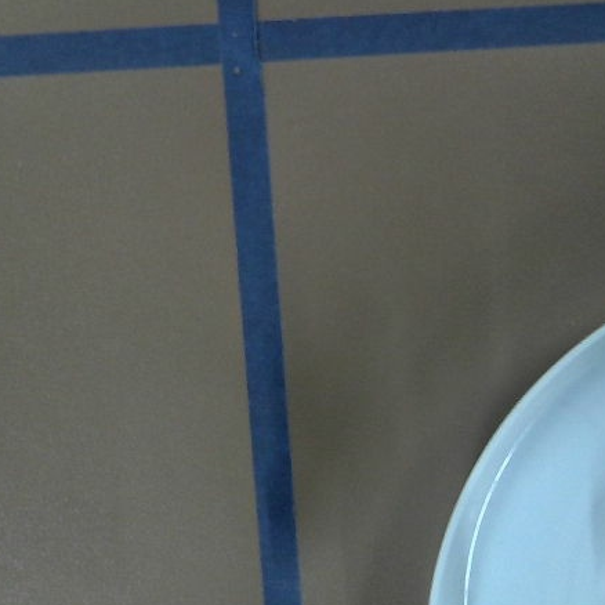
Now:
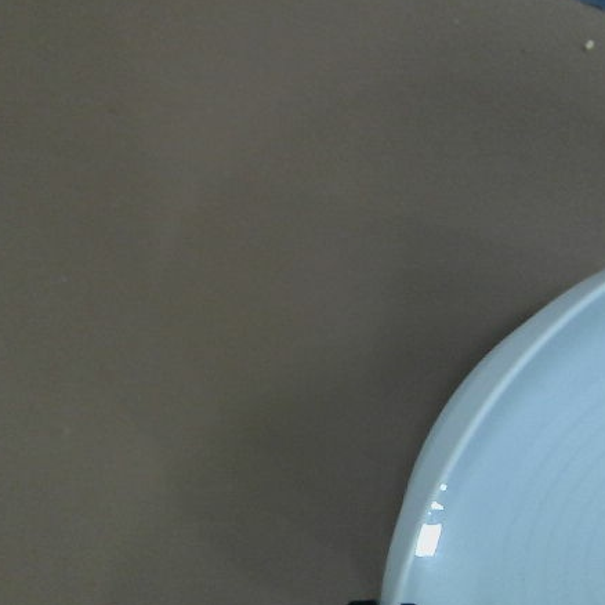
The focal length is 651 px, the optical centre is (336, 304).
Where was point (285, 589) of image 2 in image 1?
out of view
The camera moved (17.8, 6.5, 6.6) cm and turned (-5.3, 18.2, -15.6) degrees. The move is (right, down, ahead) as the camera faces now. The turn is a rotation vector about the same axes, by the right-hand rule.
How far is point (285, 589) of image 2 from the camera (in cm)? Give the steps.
Match in image 1: out of view, so can't triangulate
Estimated depth ~ 20.6 cm
